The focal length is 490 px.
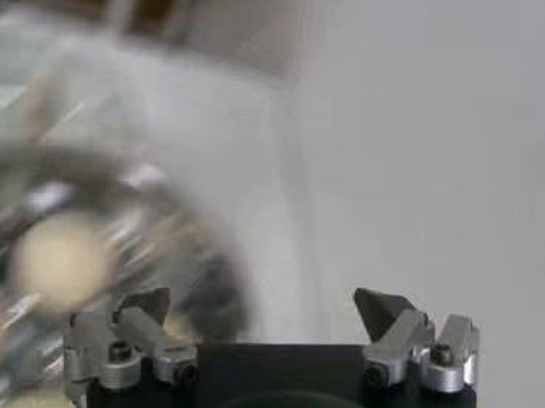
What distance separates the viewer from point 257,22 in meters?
1.078

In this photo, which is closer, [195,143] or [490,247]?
[490,247]

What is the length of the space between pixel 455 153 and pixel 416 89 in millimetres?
109

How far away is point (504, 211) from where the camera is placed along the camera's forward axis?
432mm

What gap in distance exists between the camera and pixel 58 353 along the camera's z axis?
36.6 cm

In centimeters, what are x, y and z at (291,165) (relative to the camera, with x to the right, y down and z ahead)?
(2.9, -6.2, 77.9)

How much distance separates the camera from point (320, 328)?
65.5 centimetres

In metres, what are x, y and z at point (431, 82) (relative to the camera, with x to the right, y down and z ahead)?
(0.175, -0.135, 0.543)

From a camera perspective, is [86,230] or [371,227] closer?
[86,230]

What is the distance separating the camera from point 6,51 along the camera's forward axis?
64.3cm

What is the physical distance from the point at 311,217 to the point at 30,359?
0.463m

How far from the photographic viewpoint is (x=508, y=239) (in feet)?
1.395

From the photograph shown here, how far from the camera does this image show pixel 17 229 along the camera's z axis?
0.395m

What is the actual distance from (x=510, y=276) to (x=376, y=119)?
27.6cm

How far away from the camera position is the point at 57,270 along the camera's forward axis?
37.3cm

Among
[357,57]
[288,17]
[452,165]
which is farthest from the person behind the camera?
[288,17]

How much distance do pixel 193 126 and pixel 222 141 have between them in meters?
0.048

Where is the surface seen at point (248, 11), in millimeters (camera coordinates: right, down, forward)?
(-58, -462, 1142)

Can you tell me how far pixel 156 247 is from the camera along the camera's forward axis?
0.415 m

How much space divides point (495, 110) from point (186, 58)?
0.506 meters

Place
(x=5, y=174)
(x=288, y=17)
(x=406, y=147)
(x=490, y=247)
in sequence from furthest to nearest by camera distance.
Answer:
(x=288, y=17)
(x=406, y=147)
(x=490, y=247)
(x=5, y=174)

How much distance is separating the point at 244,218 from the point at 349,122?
201 mm

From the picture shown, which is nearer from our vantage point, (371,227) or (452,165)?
(452,165)
